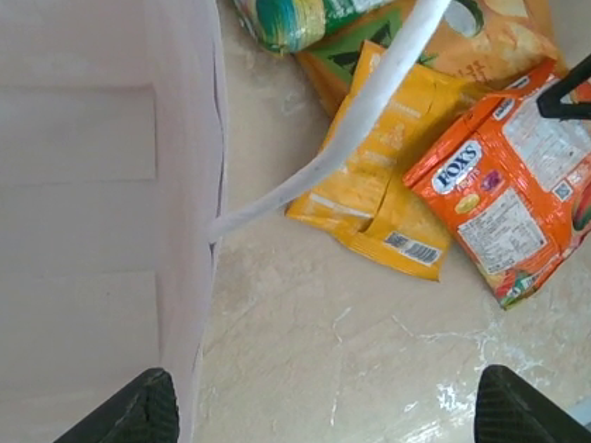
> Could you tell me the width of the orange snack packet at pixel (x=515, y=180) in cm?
12.7
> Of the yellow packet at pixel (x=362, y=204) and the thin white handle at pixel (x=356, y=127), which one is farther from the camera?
yellow packet
